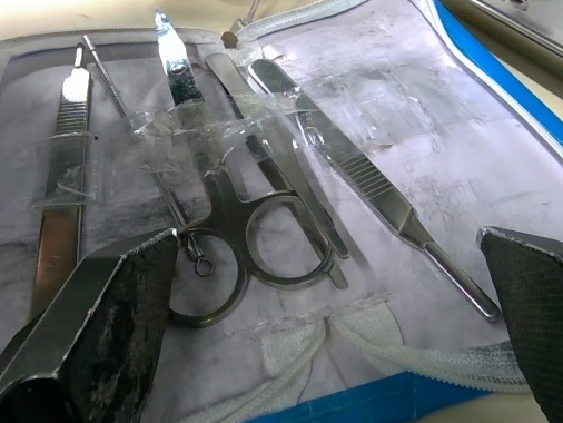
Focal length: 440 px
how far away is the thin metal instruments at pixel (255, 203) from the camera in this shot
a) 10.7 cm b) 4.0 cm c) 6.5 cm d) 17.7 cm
a
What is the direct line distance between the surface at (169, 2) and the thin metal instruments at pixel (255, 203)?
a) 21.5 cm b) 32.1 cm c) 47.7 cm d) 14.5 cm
d
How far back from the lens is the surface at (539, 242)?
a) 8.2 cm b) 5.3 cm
a
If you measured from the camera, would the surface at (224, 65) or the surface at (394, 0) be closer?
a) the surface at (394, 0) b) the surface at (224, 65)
b
